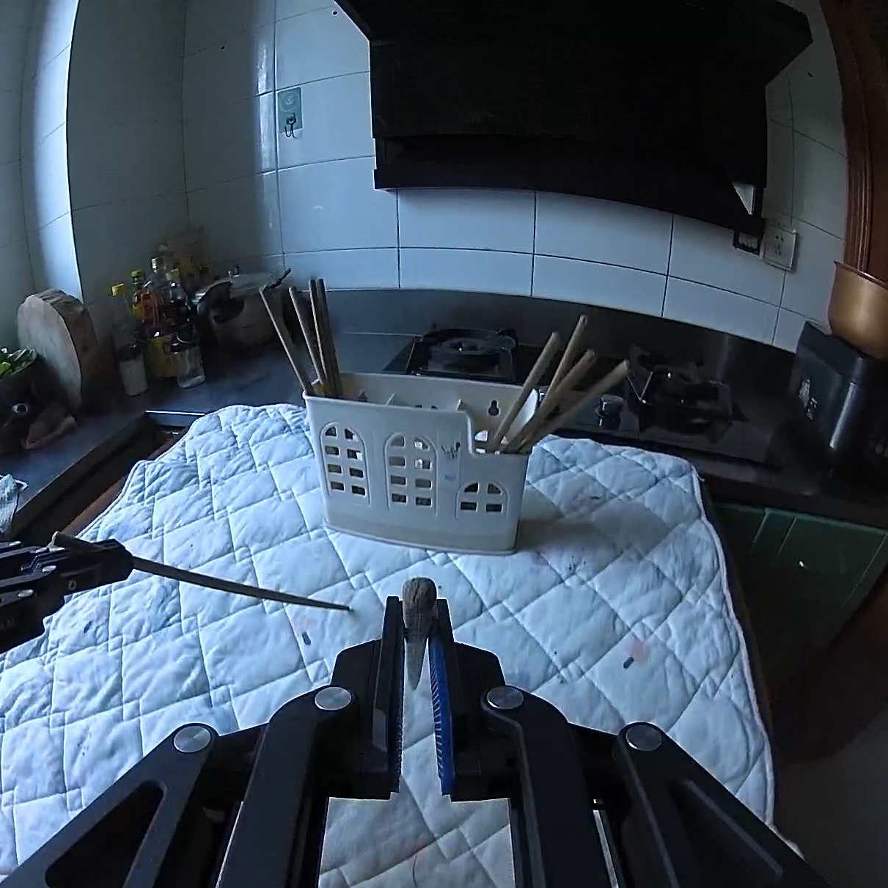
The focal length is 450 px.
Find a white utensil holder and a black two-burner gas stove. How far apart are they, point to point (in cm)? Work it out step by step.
White utensil holder: at (405, 474), depth ~ 38.4 cm
Black two-burner gas stove: at (666, 402), depth ~ 72.4 cm
Gap in the image plane ~ 50.2 cm
Depth gap = 72.4 - 38.4 = 34.0 cm
Distance = sqrt(gap in the image plane**2 + depth gap**2) = sqrt(50.2**2 + 34.0**2) = 60.6 cm
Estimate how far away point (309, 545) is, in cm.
42.8
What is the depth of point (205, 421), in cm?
66.5
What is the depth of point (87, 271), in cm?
77.3
